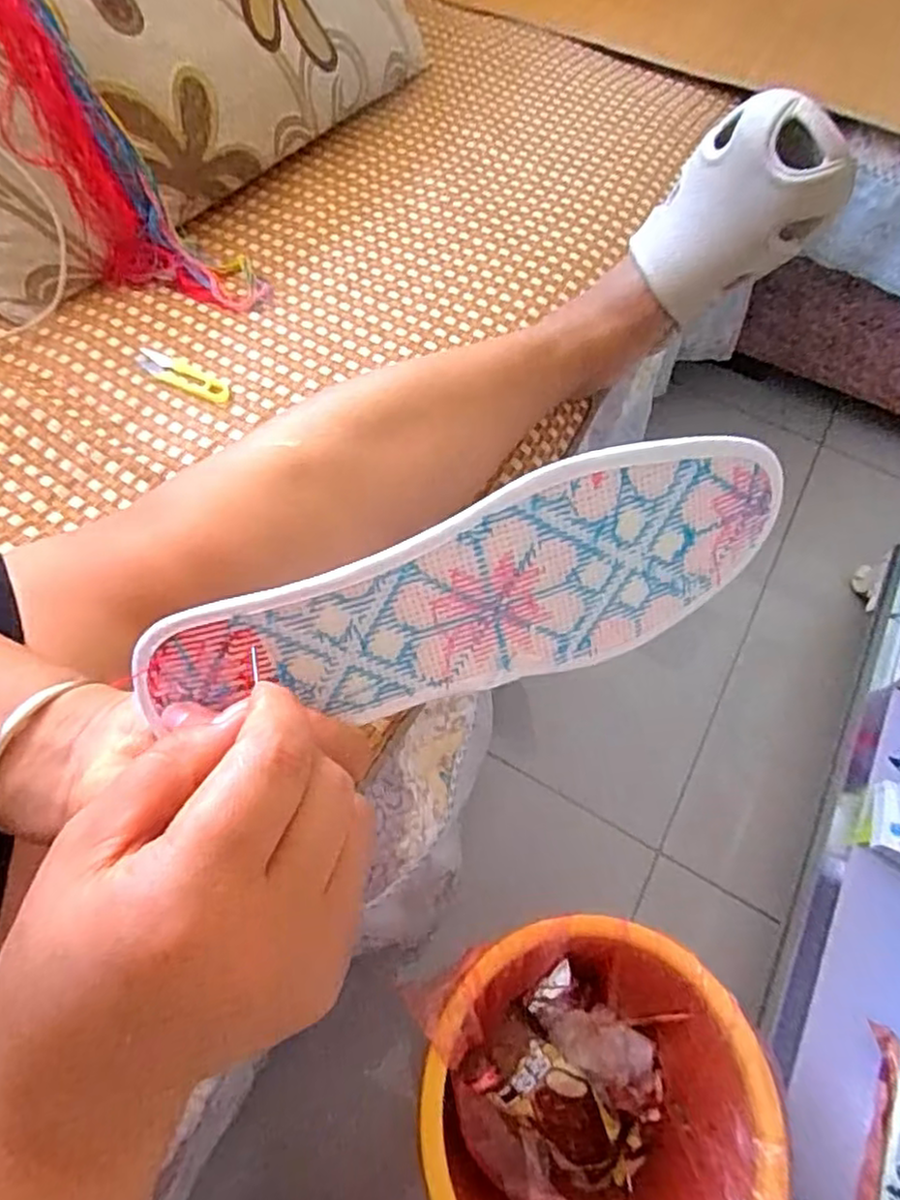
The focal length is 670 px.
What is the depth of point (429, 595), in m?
0.237
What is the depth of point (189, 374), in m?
0.568
